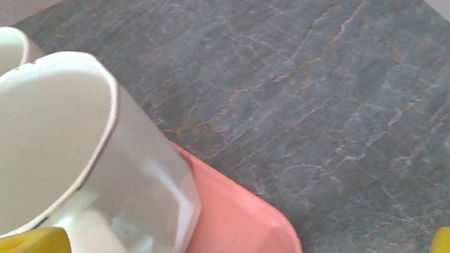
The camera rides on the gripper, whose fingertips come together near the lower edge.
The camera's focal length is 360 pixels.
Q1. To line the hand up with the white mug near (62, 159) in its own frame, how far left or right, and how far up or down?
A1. left 9.8 cm; down 3.2 cm

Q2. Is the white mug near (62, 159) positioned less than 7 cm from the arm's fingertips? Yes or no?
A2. no

